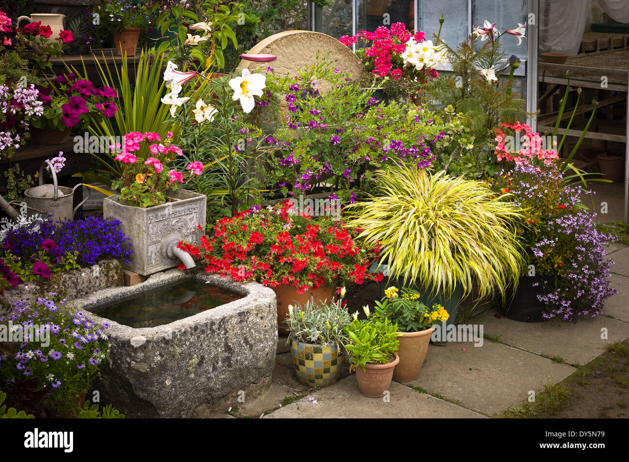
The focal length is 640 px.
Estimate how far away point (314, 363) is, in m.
3.59
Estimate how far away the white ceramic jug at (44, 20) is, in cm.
496.1
